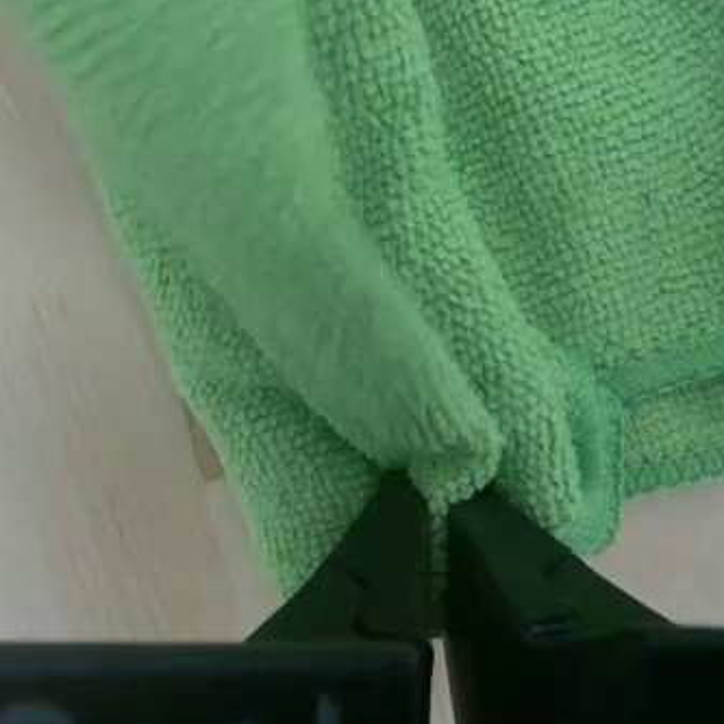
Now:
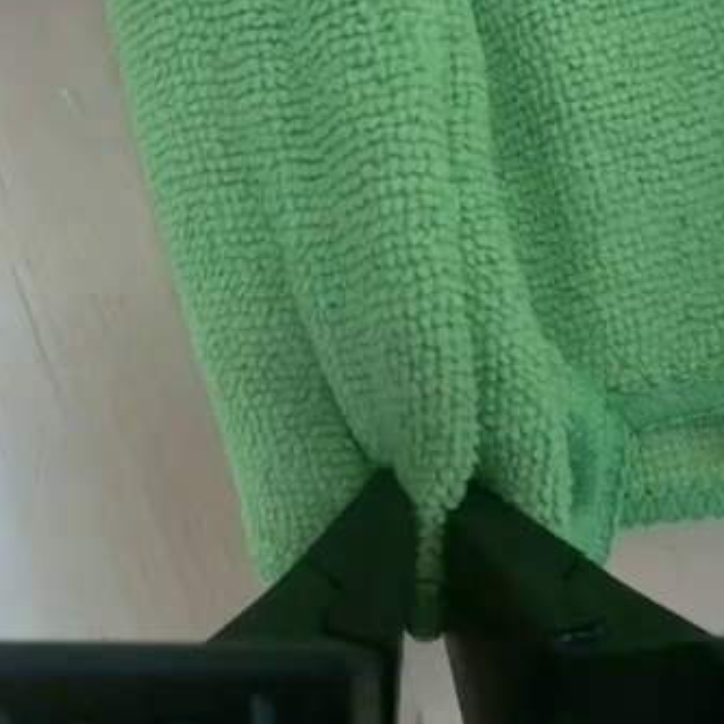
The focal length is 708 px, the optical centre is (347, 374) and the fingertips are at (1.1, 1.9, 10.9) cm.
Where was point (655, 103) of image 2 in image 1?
[605, 88]
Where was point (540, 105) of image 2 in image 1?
[494, 100]
